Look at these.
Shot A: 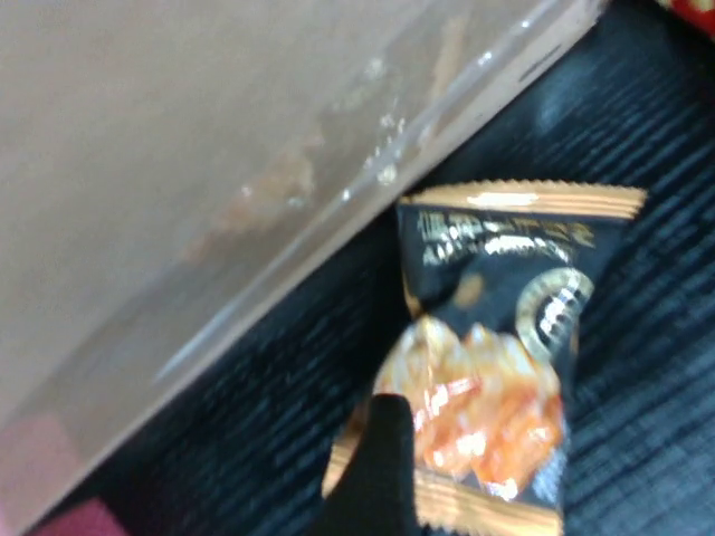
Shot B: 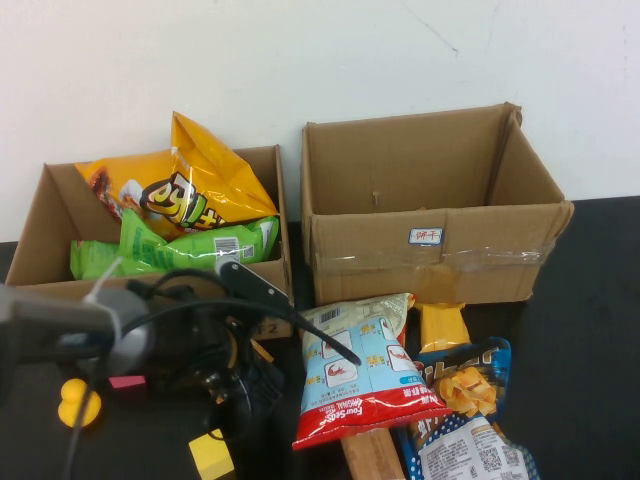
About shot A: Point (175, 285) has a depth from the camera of 20 centimetres.
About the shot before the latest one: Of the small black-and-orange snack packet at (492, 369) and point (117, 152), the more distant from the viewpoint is point (117, 152).
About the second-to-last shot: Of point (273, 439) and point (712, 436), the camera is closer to point (712, 436).
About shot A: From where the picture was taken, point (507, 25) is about 17 centimetres away.
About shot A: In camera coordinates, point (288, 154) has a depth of 19 centimetres.
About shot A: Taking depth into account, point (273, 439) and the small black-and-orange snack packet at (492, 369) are 7 centimetres apart.
